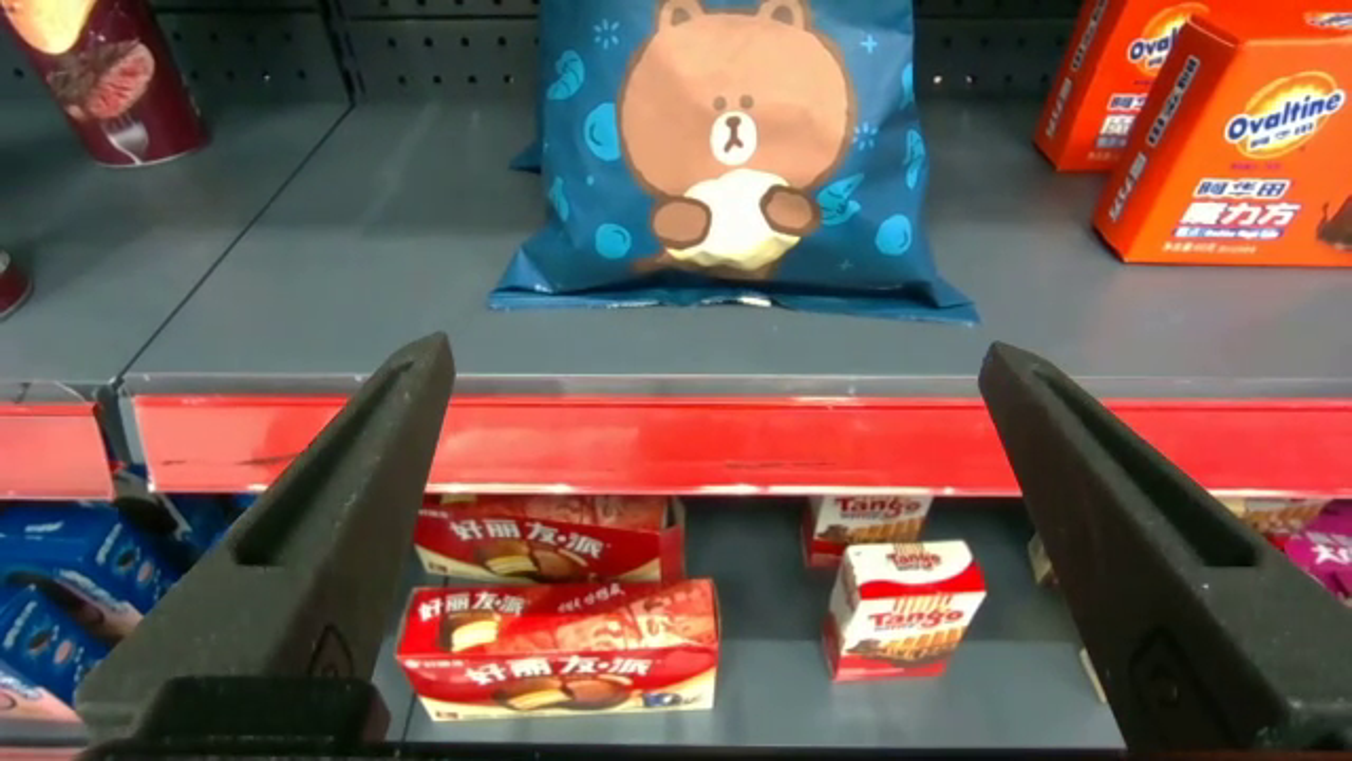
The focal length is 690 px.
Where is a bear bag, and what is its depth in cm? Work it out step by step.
Position in the image: (727, 146)
Edges: (540, 149), (928, 161)
Size in the image = √((928 − 540)² + (161 − 149)²) = 388 px
Actual size ≈ 15.9 cm
Distance from the camera = focal length × actual size ÷ size in the image = 690 × 15.9 ÷ 388 = 28.3 cm
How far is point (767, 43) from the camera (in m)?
0.254
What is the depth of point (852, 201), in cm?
27.1
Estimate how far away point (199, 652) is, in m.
0.065
